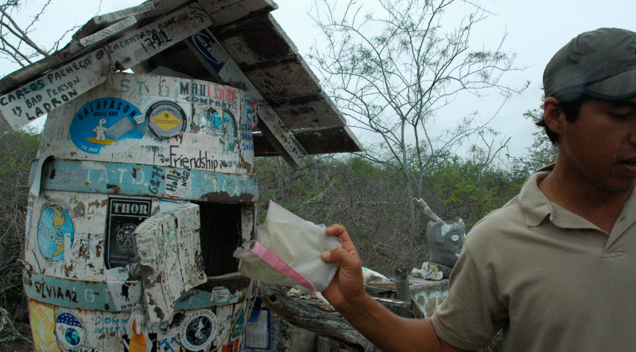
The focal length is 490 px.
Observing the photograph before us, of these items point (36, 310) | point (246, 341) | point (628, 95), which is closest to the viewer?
point (628, 95)

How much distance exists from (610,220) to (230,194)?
184 cm

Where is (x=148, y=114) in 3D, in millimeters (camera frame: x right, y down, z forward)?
(-854, -312, 2481)

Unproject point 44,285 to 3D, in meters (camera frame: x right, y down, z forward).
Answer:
(-1.35, 0.54, 2.45)

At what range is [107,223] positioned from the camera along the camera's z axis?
238cm

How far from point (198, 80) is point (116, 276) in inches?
42.2

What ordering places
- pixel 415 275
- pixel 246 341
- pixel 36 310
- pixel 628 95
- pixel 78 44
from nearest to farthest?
pixel 628 95 → pixel 78 44 → pixel 36 310 → pixel 246 341 → pixel 415 275

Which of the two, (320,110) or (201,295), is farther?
(320,110)

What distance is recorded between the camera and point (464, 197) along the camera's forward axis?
9.57m

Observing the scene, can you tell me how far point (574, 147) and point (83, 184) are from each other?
7.01 feet

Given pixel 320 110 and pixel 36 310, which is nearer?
pixel 36 310

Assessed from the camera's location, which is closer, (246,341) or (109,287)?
(109,287)

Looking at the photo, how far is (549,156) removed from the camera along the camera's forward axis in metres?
9.68

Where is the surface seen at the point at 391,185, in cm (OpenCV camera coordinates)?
(151, 19, 1006)

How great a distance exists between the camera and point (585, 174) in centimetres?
141

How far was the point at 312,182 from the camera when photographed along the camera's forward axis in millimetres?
7798

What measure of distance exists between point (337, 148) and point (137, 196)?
1729mm

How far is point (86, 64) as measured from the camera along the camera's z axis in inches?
92.8

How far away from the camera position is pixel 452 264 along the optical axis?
5319 mm

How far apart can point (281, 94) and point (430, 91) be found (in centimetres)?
613

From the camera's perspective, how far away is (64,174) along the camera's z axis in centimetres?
245

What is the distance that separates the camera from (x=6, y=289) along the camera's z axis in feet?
18.7

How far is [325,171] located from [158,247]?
6378 millimetres
